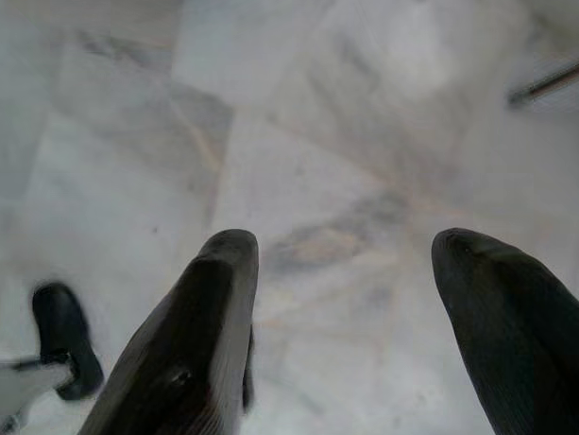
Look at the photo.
<question>Checking: how far is the spot at 419,416 from my camera right now in cm? A rough figure will do.</question>
<answer>66</answer>
<question>Say the depth of the spot at 317,385. Report lengths in cm. A rough figure will do.</question>
<answer>65</answer>
<question>Find the distance between the spot at 268,60 and the spot at 330,145. Report lengths in cm. A rough figure will do.</question>
<answer>18</answer>
<question>How far does the spot at 330,145 lie from the point of view of this shot in cm? A rough figure will do.</question>
<answer>66</answer>
<question>Give me the range from the camera to the spot at 231,130. Report lengths in cm. A rough figure will do.</question>
<answer>66</answer>
<question>From the camera, how far is the spot at 268,60 in cm? A rough figure will do.</question>
<answer>67</answer>
<question>What's the camera's distance to the spot at 122,72 in cm? A rough figure will do.</question>
<answer>66</answer>
